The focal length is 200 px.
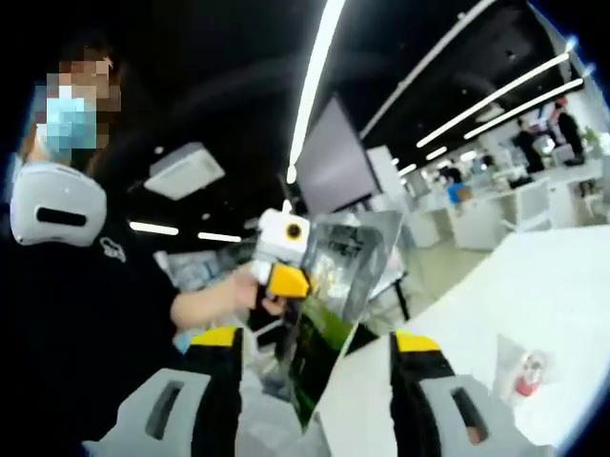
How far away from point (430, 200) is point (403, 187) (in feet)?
4.837

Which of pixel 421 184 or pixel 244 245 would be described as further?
pixel 244 245

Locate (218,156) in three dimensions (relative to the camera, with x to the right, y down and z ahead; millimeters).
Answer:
(-1513, -1272, 2666)

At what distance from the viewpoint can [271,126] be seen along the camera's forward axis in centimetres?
257.6

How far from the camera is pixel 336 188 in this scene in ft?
2.421

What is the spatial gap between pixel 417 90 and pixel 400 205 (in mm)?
2357

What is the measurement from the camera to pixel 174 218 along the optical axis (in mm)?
3766

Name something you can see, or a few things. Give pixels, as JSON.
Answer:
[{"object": "white worktop", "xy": [534, 286]}]

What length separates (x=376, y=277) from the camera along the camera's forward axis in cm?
9.4

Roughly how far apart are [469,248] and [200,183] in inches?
156.04

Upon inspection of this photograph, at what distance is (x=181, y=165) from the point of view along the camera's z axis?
1.880m

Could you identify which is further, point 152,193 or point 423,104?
point 423,104

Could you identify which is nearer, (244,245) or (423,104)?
(423,104)

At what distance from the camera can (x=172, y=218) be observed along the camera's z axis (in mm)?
3724

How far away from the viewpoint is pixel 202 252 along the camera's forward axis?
5.225m

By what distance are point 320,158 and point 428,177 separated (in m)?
4.651

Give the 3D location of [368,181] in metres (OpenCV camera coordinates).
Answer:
(0.146, -0.166, 0.551)

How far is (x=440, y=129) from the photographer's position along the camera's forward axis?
13.090 ft
